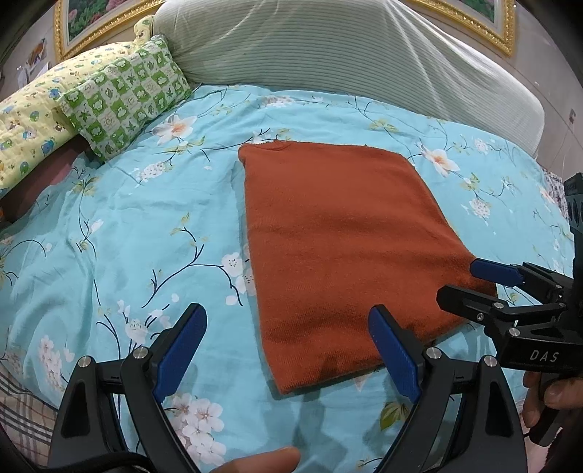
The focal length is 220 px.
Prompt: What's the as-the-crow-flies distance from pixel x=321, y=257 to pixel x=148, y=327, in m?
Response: 0.162 m or so.

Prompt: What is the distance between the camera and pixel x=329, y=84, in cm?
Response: About 45.8 cm.

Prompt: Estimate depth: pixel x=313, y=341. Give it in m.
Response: I'd estimate 0.149 m.

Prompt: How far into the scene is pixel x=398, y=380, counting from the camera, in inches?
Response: 2.7 in, roughly.

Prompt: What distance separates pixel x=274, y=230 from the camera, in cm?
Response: I'd say 19.4 cm.

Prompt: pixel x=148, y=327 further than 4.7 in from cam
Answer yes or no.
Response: yes

